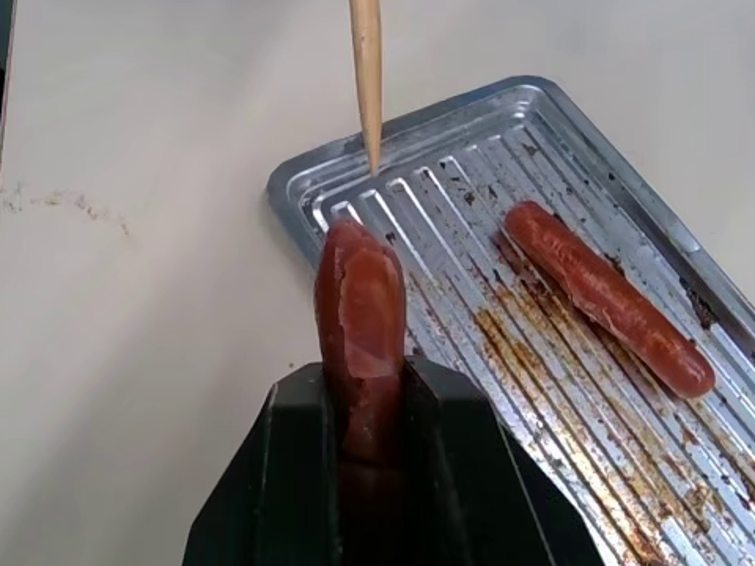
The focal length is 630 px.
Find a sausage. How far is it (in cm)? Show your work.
Pixel: (598, 288)
Edge pixels: (511, 210), (708, 391)
Span in the image = √((708 - 511)² + (391 - 210)²) = 268 px
True span ≈ 9.2 cm
Depth = focal length · true span / span in the image = 630 · 9.2 / 268 = 21.6 cm
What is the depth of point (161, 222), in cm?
23.2
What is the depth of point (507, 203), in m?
0.24
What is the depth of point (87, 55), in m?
0.26
